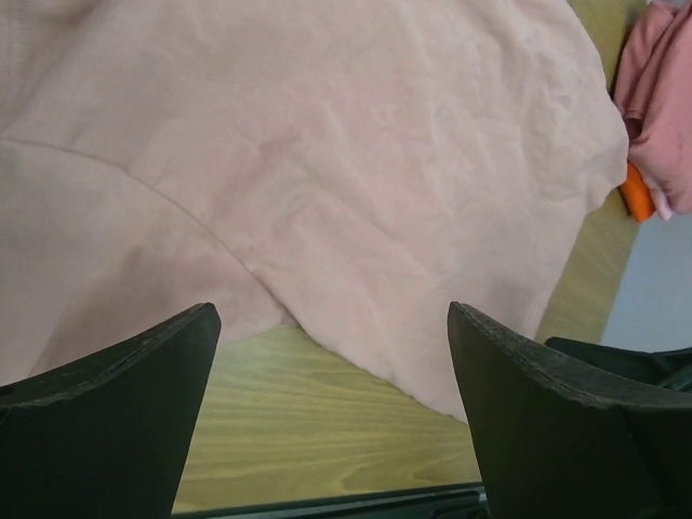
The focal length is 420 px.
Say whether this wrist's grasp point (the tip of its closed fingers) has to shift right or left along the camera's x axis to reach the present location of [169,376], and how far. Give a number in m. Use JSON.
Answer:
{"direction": "left", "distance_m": 0.042}

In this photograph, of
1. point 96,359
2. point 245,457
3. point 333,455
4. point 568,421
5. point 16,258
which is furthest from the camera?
point 333,455

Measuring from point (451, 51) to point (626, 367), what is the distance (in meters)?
0.305

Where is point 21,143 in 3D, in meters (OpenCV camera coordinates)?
(-0.151, -0.056, 0.193)

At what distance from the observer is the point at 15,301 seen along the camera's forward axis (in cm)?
20.4

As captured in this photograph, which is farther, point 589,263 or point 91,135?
point 589,263

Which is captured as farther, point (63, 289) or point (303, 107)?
point (303, 107)

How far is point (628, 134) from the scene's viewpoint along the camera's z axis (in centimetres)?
55.3

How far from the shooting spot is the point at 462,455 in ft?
1.682

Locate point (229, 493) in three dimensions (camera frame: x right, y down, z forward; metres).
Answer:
(-0.088, 0.168, 0.309)

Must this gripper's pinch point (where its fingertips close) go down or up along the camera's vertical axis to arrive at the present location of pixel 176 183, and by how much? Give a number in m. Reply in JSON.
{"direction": "up", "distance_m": 0.063}

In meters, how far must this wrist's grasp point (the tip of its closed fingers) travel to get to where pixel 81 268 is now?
0.151

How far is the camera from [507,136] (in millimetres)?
434

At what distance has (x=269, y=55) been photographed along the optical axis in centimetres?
25.9

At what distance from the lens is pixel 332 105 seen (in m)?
0.294

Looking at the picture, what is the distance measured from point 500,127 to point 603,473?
413mm

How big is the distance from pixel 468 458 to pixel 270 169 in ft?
1.449

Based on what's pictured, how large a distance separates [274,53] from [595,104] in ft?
1.460

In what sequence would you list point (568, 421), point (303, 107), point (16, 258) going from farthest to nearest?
point (303, 107) → point (16, 258) → point (568, 421)

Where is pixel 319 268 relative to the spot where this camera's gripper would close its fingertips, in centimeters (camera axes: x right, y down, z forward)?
(-1.6, -1.4, 16.7)

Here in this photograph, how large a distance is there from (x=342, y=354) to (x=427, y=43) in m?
0.260

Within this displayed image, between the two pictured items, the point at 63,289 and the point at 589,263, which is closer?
the point at 63,289

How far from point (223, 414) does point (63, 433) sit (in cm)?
23.6

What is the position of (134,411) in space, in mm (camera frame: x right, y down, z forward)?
(-48, 33, 94)

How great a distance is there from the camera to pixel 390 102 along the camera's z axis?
326mm

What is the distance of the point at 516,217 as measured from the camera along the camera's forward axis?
476mm

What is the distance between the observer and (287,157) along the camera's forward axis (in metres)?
0.280
